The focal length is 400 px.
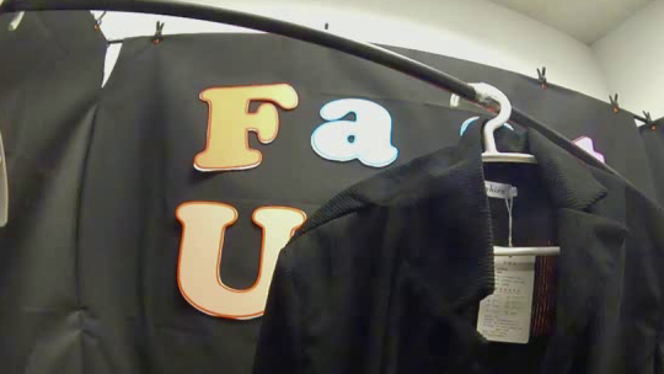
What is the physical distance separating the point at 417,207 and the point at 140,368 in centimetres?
92.1

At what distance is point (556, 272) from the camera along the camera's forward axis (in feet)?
0.94

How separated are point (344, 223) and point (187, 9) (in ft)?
0.81

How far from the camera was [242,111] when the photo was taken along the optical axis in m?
1.08

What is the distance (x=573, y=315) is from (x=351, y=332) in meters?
0.17

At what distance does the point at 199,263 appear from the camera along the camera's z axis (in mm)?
911

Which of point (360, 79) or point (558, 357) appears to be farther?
point (360, 79)

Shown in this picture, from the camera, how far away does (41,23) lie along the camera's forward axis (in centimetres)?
71.7

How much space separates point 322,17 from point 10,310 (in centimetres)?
155.7

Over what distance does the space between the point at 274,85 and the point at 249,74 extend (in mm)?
96

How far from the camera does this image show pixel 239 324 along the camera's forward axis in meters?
0.86

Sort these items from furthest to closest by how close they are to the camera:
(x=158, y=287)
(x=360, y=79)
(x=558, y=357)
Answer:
(x=360, y=79) > (x=158, y=287) > (x=558, y=357)

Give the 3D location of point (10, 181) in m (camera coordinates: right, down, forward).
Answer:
(-0.683, -0.061, 0.648)

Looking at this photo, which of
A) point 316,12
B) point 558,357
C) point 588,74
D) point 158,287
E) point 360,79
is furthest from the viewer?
point 588,74

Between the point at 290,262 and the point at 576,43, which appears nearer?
the point at 290,262

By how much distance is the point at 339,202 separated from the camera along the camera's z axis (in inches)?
14.36

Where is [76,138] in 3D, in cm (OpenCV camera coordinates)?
(-69.7, -19.5, 93.6)

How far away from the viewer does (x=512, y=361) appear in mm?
277

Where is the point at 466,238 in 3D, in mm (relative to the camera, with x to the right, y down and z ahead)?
(99, 39, 276)

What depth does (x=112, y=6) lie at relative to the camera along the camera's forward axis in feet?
0.82

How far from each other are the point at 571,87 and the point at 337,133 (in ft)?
3.32

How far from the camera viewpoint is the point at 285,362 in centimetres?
27.8

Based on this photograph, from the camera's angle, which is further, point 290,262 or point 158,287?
point 158,287
